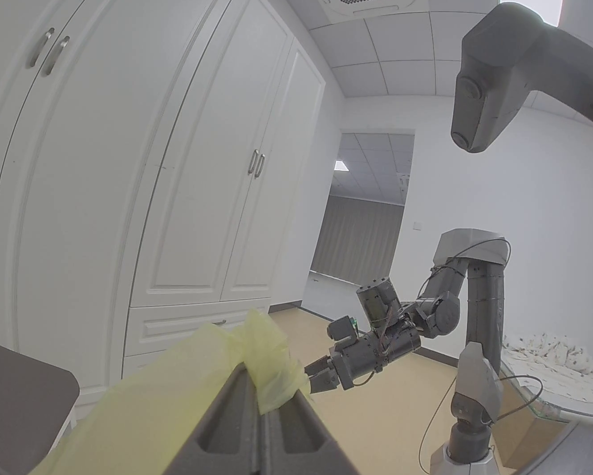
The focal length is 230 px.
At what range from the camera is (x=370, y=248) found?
4791mm

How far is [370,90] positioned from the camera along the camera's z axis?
9.005 ft

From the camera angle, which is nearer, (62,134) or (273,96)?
(62,134)

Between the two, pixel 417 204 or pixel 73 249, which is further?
pixel 417 204

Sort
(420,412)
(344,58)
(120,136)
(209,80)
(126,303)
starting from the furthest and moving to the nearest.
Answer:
(344,58)
(420,412)
(209,80)
(126,303)
(120,136)

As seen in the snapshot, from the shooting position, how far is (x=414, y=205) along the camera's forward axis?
8.082 feet

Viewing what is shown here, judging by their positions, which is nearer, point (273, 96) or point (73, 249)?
point (73, 249)

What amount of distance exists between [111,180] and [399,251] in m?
2.573

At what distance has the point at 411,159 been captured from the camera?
4191mm

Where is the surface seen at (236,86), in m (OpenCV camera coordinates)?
(-0.206, -0.567, 0.752)

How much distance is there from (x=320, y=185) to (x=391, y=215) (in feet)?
8.806

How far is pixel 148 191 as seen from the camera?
567 mm

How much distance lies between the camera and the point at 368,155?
461.4 centimetres

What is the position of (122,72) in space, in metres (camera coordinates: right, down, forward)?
(-0.429, -0.437, 0.414)

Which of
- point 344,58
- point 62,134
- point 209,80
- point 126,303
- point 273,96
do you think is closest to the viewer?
point 62,134

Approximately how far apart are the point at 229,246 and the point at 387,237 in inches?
179.11

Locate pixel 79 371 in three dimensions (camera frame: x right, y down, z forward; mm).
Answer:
(-626, 400, 429)

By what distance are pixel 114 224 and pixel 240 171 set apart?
509mm

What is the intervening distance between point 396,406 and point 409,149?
4011mm

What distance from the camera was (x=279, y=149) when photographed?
105.4 cm

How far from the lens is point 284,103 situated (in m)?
1.012

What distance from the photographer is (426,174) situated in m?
2.429

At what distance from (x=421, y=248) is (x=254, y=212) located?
2.078 metres
